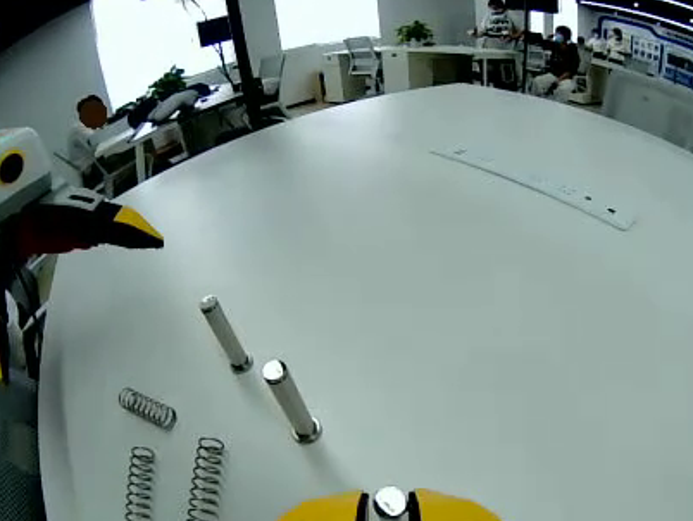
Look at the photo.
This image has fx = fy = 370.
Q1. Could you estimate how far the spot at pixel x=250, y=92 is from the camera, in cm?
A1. Roughly 89.7 centimeters.

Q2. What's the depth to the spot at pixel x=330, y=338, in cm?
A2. Roughly 24.4 centimeters.

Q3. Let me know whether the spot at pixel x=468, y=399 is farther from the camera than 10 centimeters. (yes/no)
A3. Yes.

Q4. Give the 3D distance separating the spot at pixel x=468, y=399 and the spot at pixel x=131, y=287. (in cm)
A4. Roughly 35.2 centimeters.

